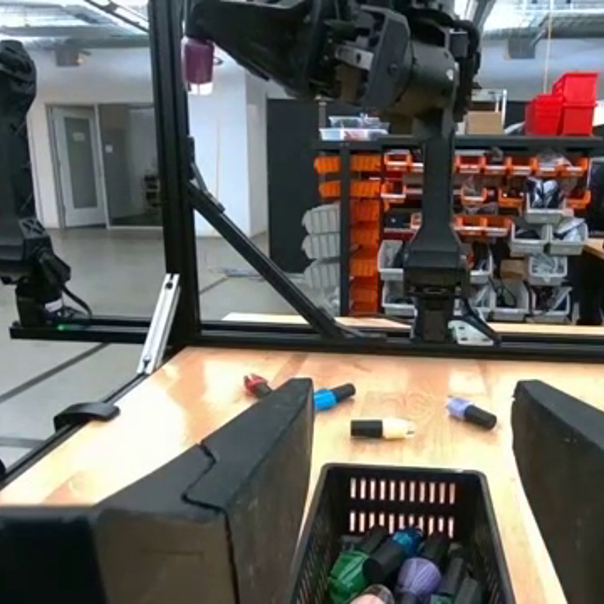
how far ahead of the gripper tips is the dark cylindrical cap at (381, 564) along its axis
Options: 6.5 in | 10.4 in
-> 6.5 in
